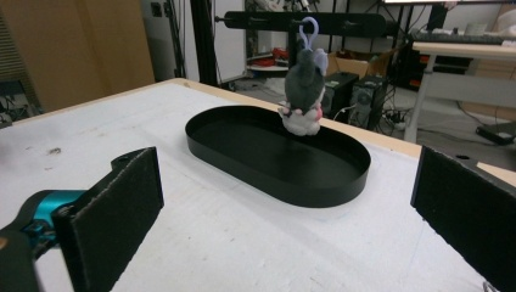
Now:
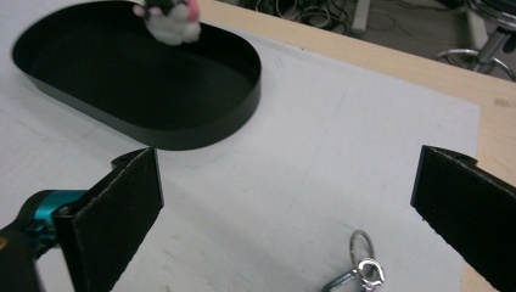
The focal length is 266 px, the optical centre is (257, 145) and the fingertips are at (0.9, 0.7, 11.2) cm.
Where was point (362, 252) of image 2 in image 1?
out of view
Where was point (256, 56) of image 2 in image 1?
[363, 148]
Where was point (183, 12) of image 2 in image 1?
[314, 114]
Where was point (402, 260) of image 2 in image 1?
out of view
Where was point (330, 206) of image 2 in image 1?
[449, 265]
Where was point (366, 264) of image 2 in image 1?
out of view
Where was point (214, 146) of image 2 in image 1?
[336, 208]
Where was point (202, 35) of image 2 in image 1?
[319, 132]
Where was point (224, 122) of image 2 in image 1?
[342, 190]
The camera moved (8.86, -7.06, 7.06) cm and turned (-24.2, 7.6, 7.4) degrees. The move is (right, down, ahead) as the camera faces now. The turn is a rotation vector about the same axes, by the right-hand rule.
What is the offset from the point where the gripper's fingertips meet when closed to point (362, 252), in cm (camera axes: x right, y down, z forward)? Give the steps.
Same point in image 1: out of view, so can't triangulate
Depth ≈ 18.8 cm
Right of the camera = (x - centre x) · depth / focal length = (362 - 257) · 18.8 / 266 = 7.4 cm
Down from the camera = (y - centre y) · depth / focal length = (252 - 145) · 18.8 / 266 = 7.6 cm
From the fingertips = (right, down, depth) - fingertips = (7.4, 7.6, 18.8) - (0.9, 0.7, 11.2) = (6.5, 6.9, 7.6) cm
Is that point where the fingertips would close? no
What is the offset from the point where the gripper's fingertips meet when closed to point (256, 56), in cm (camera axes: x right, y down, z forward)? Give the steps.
Same point in image 1: (363, 148)
Lens distortion: small
With the camera's turn undone = (363, 148) rotated by (24.2, -7.6, -7.4) degrees = (324, 19)
Parallax in x = 324 - 256 = 68 px
Pixels from centre = 324 - 257 = 67 px
Depth = (focal length · move right - pixels from centre · move ahead) / parallax = (266 · 8.86 - 67 · 7.06) / 68 = (2356.76 - 473.02) / 68 = 1883.74 / 68 = 27.7 cm
Right of the camera = (x - centre x) · depth / focal length = (256 - 257) · 27.7 / 266 = -0.1 cm
Down from the camera = (y - centre y) · depth / focal length = (56 - 145) · 27.7 / 266 = -9.3 cm
From the fingertips = (right, down, depth) - fingertips = (-0.1, -9.3, 27.7) - (0.9, 0.7, 11.2) = (-1.0, -10.0, 16.5) cm
Is that point where the fingertips would close? no
